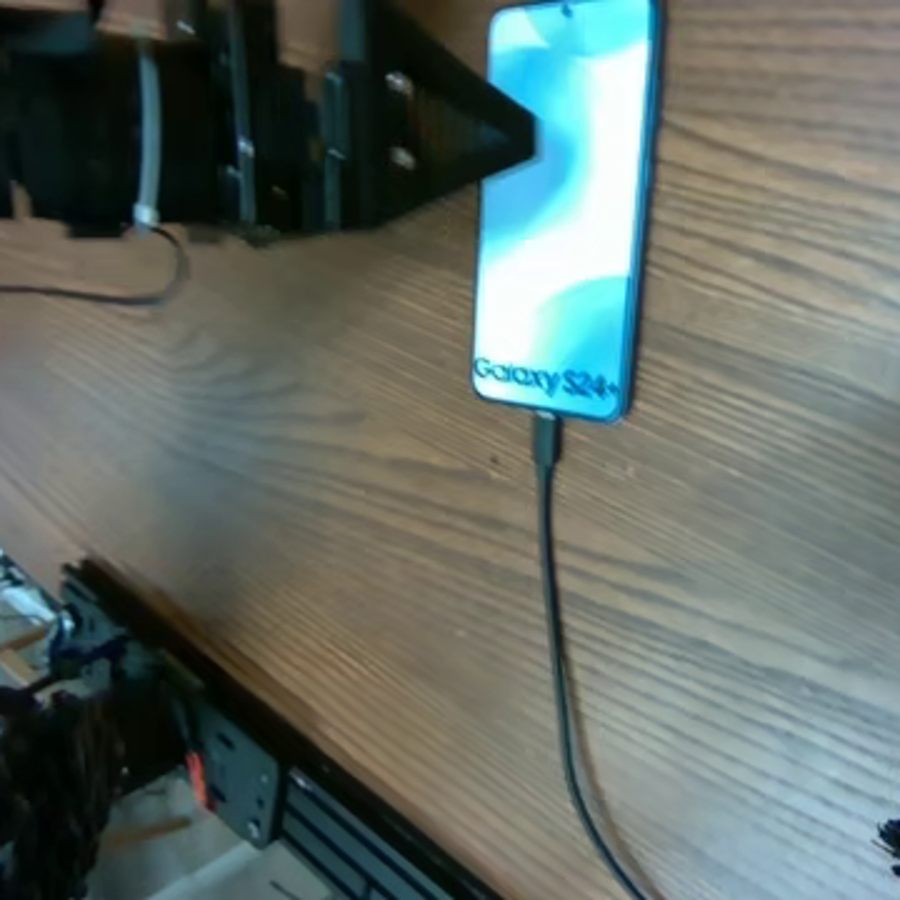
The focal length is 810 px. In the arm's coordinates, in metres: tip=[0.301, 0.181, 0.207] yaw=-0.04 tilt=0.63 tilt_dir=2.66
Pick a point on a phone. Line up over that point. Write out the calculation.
Phone: at (571, 53)
Spot straight below the gripper: (872, 457)
Error right in the picture ≈ -0.115 m
Error up in the picture ≈ 0.143 m
Picture right, in the arm's axes = (cos(yaw), sin(yaw)) = (cos(-0.04), sin(-0.04)) = (0.999, -0.040)
Picture up, in the arm's axes = (-sin(yaw), cos(yaw)) = (0.040, 0.999)
Move = error right × picture right + error up × picture up = -0.115 × (0.999, -0.040) + 0.143 × (0.040, 0.999) = (-0.109, 0.147) m
Target = tip + move = (0.301, 0.181) + (-0.109, 0.147) = (0.192, 0.328) m
Distance to move = √((-0.109)² + 0.147²) = 0.183 m
Lined up to begin with (within 0.02 m)? 0.183 ≥ 0.02, so no
